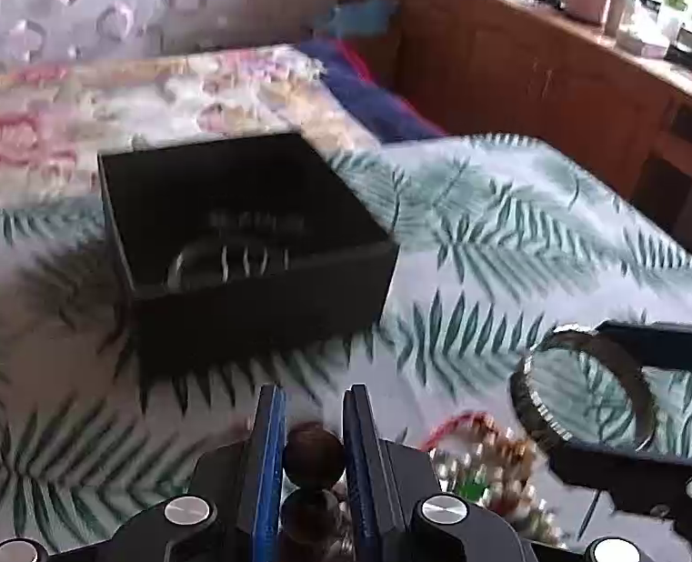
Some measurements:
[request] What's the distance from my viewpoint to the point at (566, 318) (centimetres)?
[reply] About 33.4 centimetres
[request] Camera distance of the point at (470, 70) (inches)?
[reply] About 66.2 inches
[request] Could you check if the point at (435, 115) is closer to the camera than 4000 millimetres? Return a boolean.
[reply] True
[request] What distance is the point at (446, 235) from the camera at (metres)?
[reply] About 0.380 metres
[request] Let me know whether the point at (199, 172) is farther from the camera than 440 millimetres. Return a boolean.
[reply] False
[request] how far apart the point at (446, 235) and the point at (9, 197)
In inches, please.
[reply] About 29.2 inches
